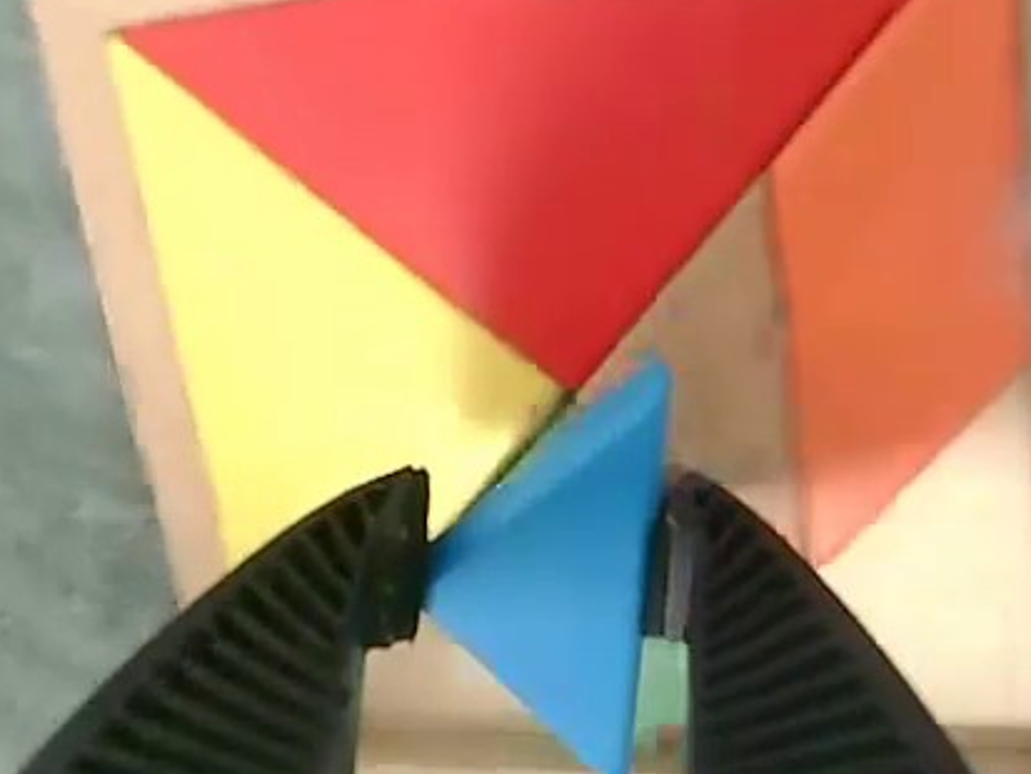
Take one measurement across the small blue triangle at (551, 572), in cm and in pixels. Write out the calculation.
Actual size ≈ 2.4 cm
Edge pixels: (429, 568), (651, 577)
Size in the image = sqrt((651 - 429)^2 + (577 - 568)^2) = 222 px
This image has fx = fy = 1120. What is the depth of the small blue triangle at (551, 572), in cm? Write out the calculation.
Depth = focal length * actual size / size in the image = 1120 * 2.4 / 222 = 12.1 cm
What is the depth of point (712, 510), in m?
0.121
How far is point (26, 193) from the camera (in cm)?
16.1
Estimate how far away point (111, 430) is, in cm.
16.9
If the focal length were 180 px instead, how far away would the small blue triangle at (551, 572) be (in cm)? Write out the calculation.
Depth = focal length * actual size / size in the image = 180 * 2.4 / 222 = 1.9 cm
